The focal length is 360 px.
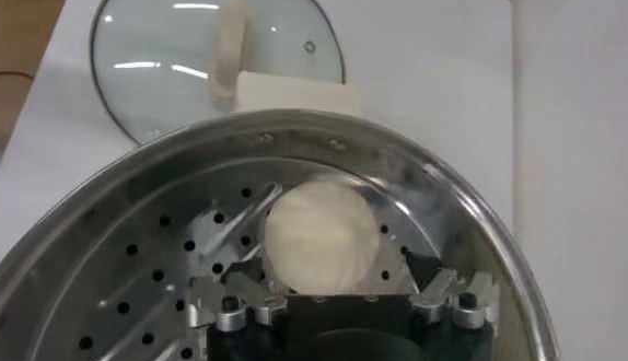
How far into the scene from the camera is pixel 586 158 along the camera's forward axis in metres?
0.427

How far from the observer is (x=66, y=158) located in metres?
0.360

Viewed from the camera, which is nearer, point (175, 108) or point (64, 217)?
point (64, 217)

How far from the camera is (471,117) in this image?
0.504m

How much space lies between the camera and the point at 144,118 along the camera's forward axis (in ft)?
1.262

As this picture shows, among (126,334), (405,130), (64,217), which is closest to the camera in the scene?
(64,217)

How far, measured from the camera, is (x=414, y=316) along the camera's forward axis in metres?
0.154

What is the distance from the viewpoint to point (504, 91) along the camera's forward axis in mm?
533

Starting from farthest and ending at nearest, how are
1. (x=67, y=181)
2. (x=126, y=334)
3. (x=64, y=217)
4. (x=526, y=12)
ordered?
(x=526, y=12) > (x=67, y=181) > (x=126, y=334) > (x=64, y=217)

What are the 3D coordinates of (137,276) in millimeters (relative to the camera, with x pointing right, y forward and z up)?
(-107, 219, -58)

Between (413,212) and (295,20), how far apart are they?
319mm

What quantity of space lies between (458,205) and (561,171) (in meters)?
0.323

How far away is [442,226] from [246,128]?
0.157 metres

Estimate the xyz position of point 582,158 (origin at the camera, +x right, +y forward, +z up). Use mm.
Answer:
(330, 432, 27)

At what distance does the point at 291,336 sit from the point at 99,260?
0.448ft

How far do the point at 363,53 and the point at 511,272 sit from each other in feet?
1.145

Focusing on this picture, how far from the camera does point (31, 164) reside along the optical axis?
351mm

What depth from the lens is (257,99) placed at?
210 mm

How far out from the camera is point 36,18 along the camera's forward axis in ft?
3.682

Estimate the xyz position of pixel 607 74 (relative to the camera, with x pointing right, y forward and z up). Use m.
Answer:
(0.356, 0.426, 0.128)

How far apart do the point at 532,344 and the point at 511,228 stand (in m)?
0.303

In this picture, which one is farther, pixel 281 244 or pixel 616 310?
pixel 616 310

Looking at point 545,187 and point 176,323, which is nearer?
point 176,323
